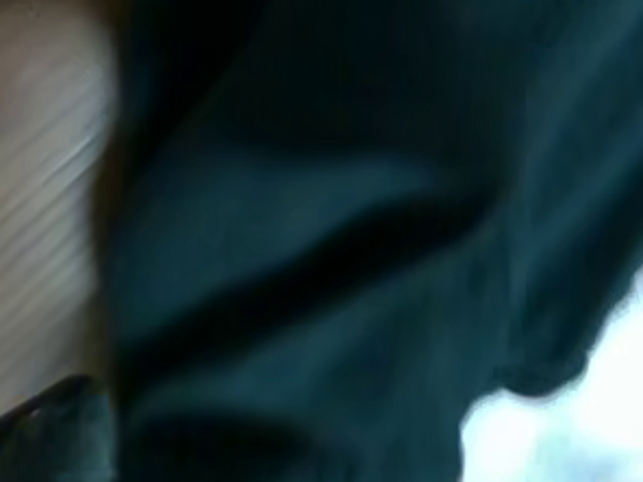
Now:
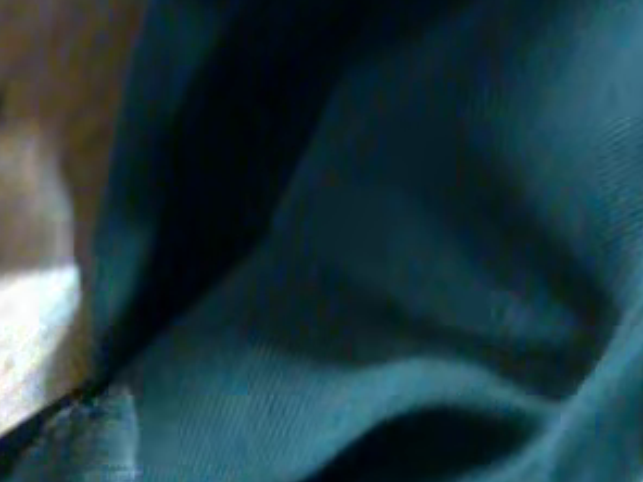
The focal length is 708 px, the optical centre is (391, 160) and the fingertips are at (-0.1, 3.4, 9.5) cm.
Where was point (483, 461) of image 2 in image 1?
[454, 239]
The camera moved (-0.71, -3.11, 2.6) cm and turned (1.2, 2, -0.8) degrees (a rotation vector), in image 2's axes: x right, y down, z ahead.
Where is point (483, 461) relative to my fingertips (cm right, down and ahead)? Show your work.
In image 1: (454, 239)
Lens distortion: small
Without the rotation = (454, 239) rotated by (-1.2, -2, 0.8) degrees = (428, 255)
Parallax in y = 255 - 461 = -206 px
Pixels from centre = 255 - 160 = 95 px
Depth = (focal length * move down - pixels from centre * move ahead) / parallax = (708 * (-3.11) - 95 * 2.6) / (-206) = (-2201.88 - 247) / (-206) = -2448.88 / (-206) = 11.9 cm
Right of the camera = (x - centre x) * depth / focal length = (483 - 391) * 11.9 / 708 = 1.5 cm
Down from the camera = (y - centre y) * depth / focal length = (461 - 160) * 11.9 / 708 = 5.1 cm
From the fingertips = (right, down, depth) - fingertips = (1.5, 5.1, 11.9) - (-0.1, 3.4, 9.5) = (1.6, 1.7, 2.4) cm
Would closing now pinch that exact spot? no
